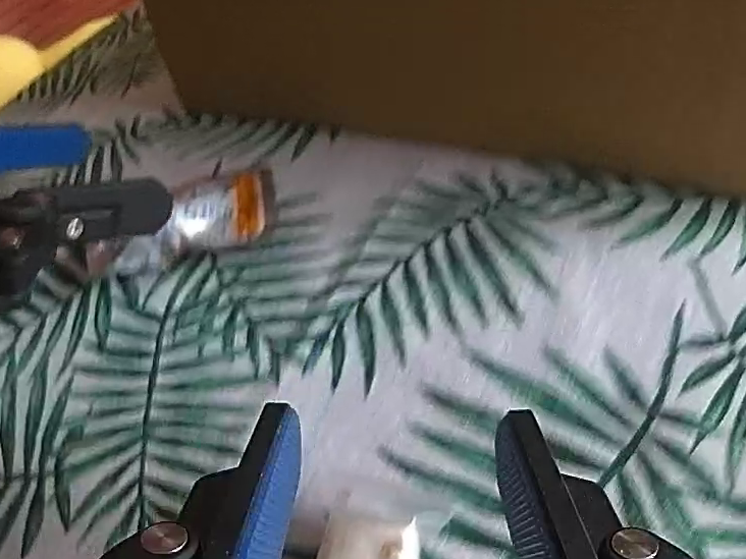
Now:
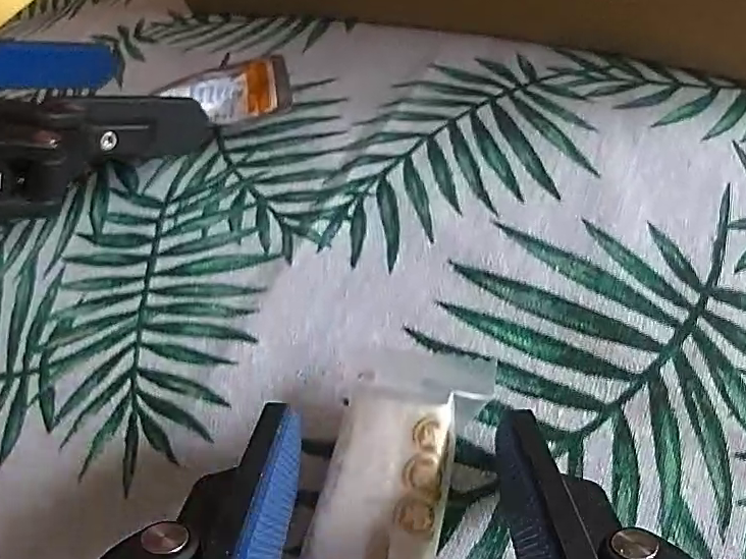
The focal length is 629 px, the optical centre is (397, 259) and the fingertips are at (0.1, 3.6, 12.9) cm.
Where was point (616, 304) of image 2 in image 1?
[567, 427]
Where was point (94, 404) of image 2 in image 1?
[106, 508]
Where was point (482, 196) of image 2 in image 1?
[450, 321]
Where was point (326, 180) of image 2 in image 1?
[310, 303]
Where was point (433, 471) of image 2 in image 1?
out of view
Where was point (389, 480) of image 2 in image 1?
out of view
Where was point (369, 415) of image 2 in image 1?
[345, 534]
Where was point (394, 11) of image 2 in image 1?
[377, 123]
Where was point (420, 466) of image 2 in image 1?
out of view
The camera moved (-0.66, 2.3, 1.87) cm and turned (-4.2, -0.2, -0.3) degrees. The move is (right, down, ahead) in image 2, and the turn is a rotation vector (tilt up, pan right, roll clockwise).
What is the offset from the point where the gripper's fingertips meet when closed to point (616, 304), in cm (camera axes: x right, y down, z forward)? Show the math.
Same point in image 1: (567, 427)
Lens distortion: too large to triangulate
Depth ≈ 14.6 cm
Right of the camera ≈ 5.3 cm
Down from the camera ≈ 1.1 cm
From the fingertips = (right, down, depth) − fingertips = (5.3, 1.1, 14.6) − (0.1, 3.6, 12.9) = (5.2, -2.5, 1.7) cm
Between the fingers? no
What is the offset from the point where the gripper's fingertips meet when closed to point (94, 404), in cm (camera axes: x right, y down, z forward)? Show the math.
Same point in image 1: (106, 508)
Lens distortion: too large to triangulate
Depth ≈ 14.6 cm
Right of the camera ≈ -7.8 cm
Down from the camera ≈ 3.7 cm
From the fingertips = (right, down, depth) − fingertips = (-7.8, 3.7, 14.6) − (0.1, 3.6, 12.9) = (-7.9, 0.1, 1.7) cm
Between the fingers? no
